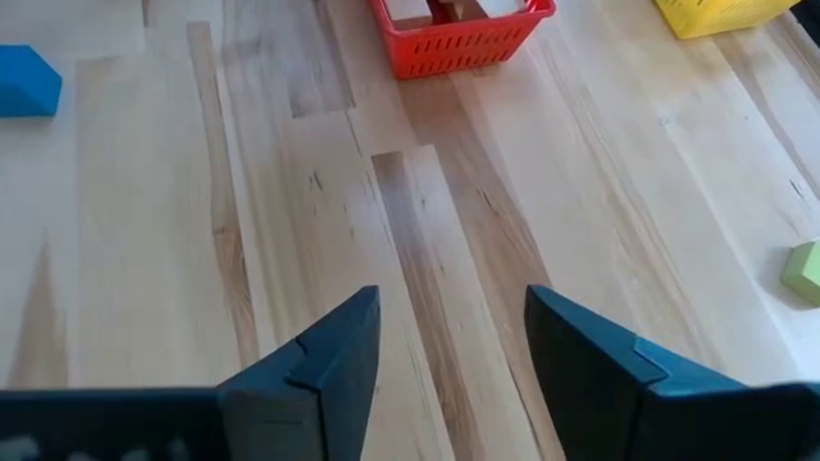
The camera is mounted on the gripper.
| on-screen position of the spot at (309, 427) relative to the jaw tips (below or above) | Below. |
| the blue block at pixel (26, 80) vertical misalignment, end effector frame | 5.3 cm up. |
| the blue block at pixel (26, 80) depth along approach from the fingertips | 16.3 cm. |
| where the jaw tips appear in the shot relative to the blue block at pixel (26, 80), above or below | Below. |
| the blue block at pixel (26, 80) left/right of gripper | Left. |
